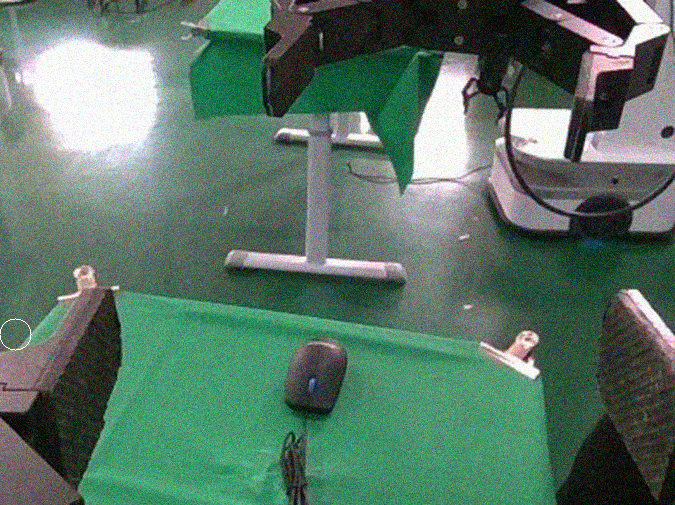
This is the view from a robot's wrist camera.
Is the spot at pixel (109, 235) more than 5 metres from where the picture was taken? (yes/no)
no
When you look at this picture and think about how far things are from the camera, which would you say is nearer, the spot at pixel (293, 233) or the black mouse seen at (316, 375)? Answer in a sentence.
It's the black mouse seen at (316, 375).
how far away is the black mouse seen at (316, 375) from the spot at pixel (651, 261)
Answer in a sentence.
They're about 1.68 metres apart.
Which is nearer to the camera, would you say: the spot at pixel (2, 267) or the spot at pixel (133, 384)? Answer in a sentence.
The spot at pixel (133, 384) sits closer.
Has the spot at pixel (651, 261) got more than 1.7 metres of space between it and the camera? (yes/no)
yes
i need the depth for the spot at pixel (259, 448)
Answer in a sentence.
It's 0.75 metres away.
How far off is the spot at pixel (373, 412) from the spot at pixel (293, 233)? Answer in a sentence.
It comes to 1.48 metres.
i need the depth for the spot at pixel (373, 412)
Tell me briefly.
Around 0.79 metres.
